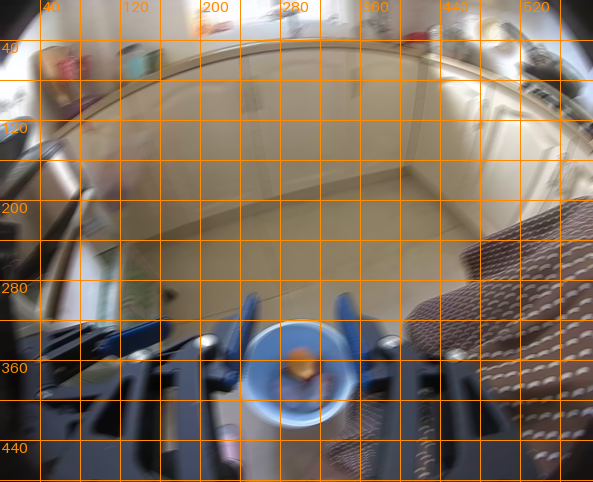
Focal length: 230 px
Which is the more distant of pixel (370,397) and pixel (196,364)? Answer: Pixel (370,397) is more distant.
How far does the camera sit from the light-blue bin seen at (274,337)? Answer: 20.2in.
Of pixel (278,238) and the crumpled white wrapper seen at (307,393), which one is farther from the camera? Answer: Pixel (278,238), by depth.
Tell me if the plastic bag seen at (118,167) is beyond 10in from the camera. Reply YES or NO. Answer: YES
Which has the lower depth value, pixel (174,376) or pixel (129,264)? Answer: Pretty sure it's pixel (174,376).
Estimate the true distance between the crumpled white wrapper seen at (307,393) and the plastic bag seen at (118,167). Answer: Approximately 38.4in.
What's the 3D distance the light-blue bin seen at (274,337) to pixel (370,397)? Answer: About 10.5in.
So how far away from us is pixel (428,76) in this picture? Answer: About 30.2in from the camera.
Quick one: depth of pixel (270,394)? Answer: Estimated at 21.7in.
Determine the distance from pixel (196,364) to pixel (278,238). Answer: Around 38.2in.
